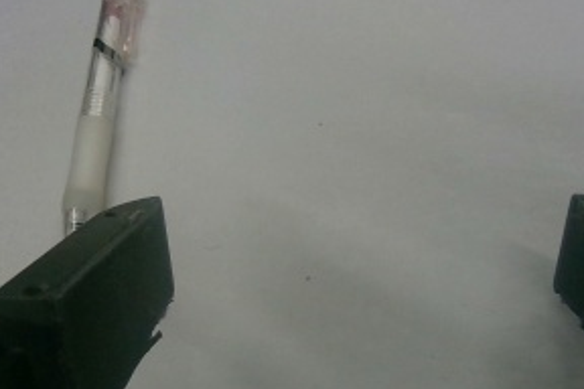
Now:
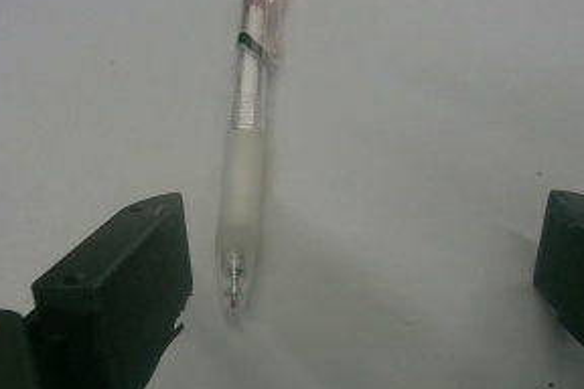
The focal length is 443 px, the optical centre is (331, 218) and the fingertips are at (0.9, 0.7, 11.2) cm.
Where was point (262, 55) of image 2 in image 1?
[115, 57]
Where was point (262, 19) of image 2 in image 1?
[117, 27]
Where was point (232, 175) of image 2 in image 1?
[79, 153]
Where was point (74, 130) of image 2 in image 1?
out of view
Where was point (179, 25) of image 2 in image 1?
[54, 39]
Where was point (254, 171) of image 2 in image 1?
[100, 148]
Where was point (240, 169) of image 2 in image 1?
[86, 147]
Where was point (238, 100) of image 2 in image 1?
[89, 92]
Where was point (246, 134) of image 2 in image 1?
[95, 120]
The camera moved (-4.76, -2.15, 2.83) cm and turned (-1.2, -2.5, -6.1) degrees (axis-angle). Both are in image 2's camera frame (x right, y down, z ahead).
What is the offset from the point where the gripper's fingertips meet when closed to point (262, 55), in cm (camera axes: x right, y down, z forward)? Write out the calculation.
In image 1: (115, 57)
Lens distortion: small
Without the rotation = (115, 57) rotated by (1.2, 2.5, 6.1) degrees = (155, 29)
Shift in x = 155 - 262 = -107 px
Pixels from centre = 155 - 331 = -176 px
Depth = (focal length · move right - pixels from centre · move ahead) / shift = (443 · (-4.76) - (-176) · 2.83) / (-107) = (-2108.68 - (-498.08)) / (-107) = -1610.6 / (-107) = 15.1 cm
Right of the camera = (x - centre x) · depth / focal length = (262 - 331) · 15.1 / 443 = -2.4 cm
Down from the camera = (y - centre y) · depth / focal length = (55 - 218) · 15.1 / 443 = -5.6 cm
Offset = (right, down, depth) - fingertips = (-2.4, -5.6, 15.1) - (0.9, 0.7, 11.2) = (-3.3, -6.3, 3.9) cm
Would the fingertips close on that exact spot? no
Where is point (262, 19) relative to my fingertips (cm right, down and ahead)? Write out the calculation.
In image 1: (117, 27)
Lens distortion: small
Without the rotation = (117, 27) rotated by (1.2, 2.5, 6.1) degrees = (160, -1)
Shift in x = 160 - 262 = -102 px
Pixels from centre = 160 - 331 = -171 px
Depth = (focal length · move right - pixels from centre · move ahead) / shift = (443 · (-4.76) - (-171) · 2.83) / (-102) = (-2108.68 - (-483.93)) / (-102) = -1624.75 / (-102) = 15.9 cm
Right of the camera = (x - centre x) · depth / focal length = (262 - 331) · 15.9 / 443 = -2.5 cm
Down from the camera = (y - centre y) · depth / focal length = (19 - 218) · 15.9 / 443 = -7.1 cm
Offset = (right, down, depth) - fingertips = (-2.5, -7.1, 15.9) - (0.9, 0.7, 11.2) = (-3.4, -7.8, 4.7) cm
Would the fingertips close on that exact spot? no
